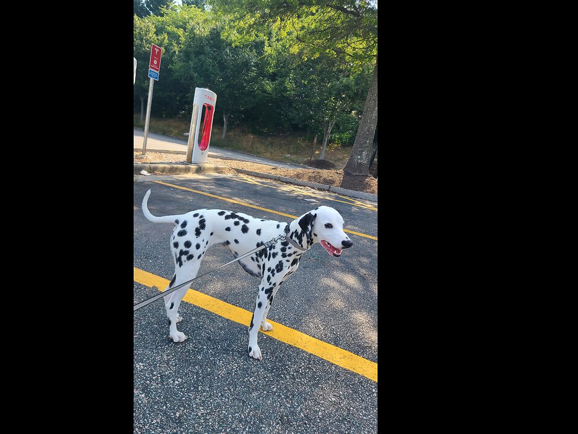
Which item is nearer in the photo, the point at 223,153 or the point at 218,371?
the point at 218,371

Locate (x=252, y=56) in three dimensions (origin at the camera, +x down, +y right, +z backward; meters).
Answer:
(-9.26, -2.11, -19.76)

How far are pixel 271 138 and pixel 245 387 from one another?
21.7 metres

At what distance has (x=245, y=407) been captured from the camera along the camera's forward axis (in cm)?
184

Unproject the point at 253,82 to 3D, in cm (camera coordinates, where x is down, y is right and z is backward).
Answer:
(-807, -212, -2056)

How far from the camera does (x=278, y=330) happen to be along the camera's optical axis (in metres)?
2.61

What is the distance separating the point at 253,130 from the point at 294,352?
22.0m

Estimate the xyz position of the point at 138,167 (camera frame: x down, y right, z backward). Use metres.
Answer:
(-1.09, -3.32, -7.33)

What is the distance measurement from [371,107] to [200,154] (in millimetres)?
5017

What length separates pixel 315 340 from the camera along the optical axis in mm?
2542

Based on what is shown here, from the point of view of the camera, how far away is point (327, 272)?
3.77 meters

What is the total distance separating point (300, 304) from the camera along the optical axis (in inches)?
119

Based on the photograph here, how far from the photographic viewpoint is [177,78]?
2288 centimetres

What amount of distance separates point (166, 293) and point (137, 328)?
1.20 metres

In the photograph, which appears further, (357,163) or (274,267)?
(357,163)

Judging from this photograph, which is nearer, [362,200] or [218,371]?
[218,371]

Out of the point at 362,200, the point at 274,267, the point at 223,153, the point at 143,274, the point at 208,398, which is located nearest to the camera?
the point at 208,398

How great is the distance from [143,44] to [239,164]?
52.3 ft

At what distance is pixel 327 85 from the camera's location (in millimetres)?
17677

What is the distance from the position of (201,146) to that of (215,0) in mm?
4456

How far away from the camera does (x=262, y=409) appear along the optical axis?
185 centimetres

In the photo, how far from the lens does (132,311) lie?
0.70 meters

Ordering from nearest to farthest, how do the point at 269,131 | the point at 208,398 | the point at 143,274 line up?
the point at 208,398 < the point at 143,274 < the point at 269,131
